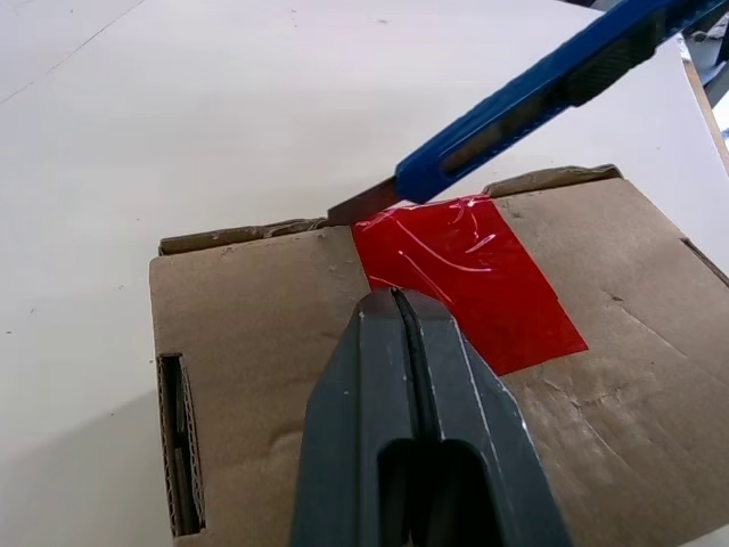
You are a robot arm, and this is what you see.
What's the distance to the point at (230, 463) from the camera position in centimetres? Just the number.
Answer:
8.4
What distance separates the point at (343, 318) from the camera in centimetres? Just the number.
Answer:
10.6
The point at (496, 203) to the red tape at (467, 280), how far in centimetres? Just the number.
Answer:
3.1
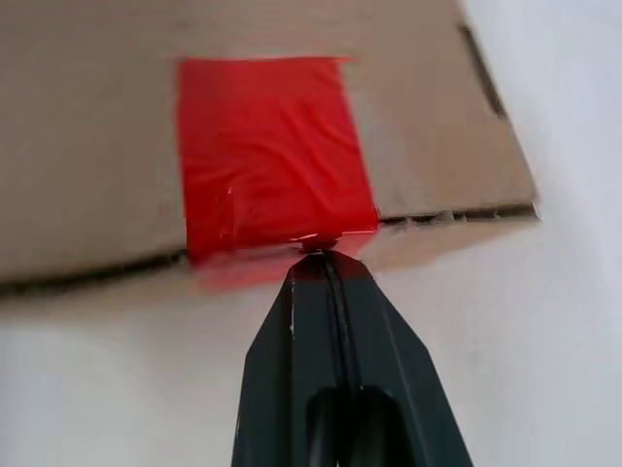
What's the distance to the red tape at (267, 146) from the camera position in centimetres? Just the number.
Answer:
8.8
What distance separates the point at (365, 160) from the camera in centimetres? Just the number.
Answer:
9.6
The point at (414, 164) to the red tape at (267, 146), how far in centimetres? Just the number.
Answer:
3.8
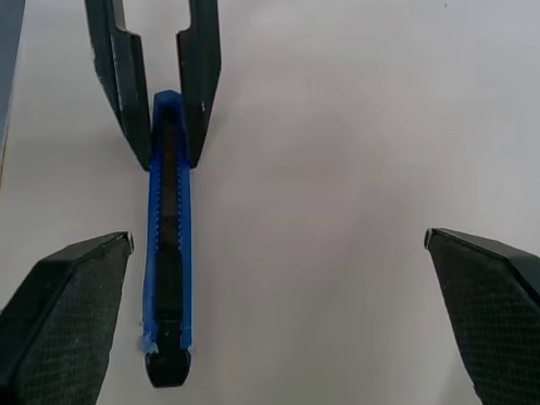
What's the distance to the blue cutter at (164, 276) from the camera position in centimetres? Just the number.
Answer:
13.8
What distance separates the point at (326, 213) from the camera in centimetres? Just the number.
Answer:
17.3
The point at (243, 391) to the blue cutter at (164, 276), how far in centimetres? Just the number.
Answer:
4.4
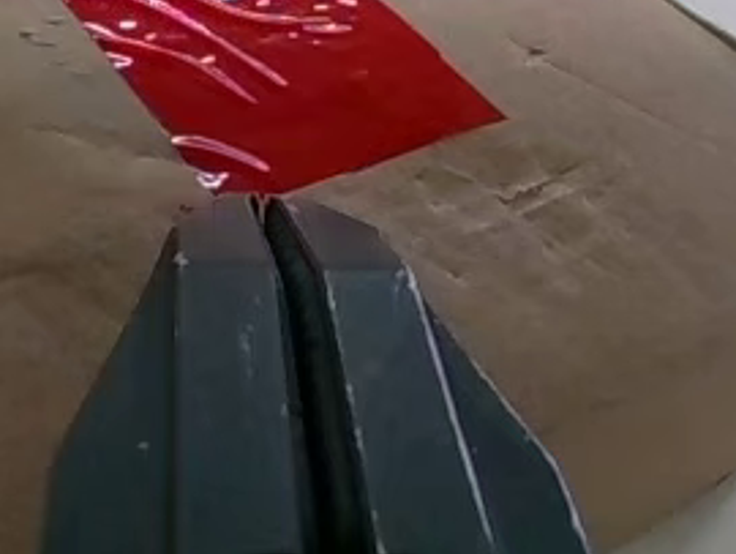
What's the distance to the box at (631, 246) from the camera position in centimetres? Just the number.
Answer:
13.7
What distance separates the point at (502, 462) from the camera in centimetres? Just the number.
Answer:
6.7
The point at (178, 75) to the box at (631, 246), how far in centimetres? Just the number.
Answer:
6.0
